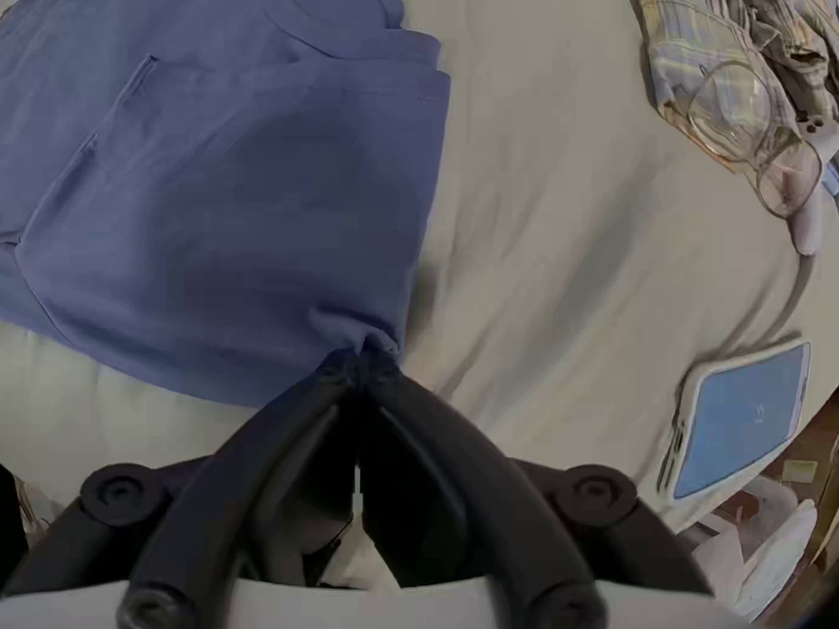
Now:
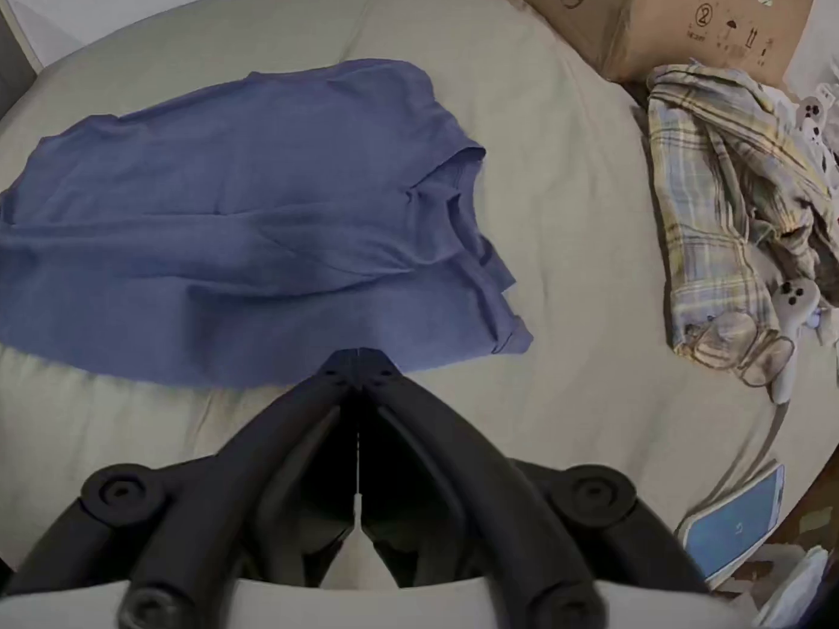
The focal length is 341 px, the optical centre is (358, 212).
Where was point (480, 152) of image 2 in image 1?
out of view
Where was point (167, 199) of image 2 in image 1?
[90, 2]
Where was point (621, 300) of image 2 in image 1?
[577, 34]
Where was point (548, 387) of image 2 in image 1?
[467, 104]
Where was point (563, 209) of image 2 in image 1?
out of view
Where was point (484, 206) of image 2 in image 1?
out of view
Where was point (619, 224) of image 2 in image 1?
out of view
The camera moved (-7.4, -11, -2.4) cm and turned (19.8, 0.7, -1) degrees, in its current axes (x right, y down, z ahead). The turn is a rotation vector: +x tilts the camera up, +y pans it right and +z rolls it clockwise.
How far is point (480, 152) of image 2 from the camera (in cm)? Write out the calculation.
In image 1: out of view, so can't triangulate
Depth ≈ 29.4 cm
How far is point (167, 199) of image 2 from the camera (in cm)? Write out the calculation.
In image 1: (90, 2)
Lens distortion: too large to triangulate
Depth ≈ 29.9 cm
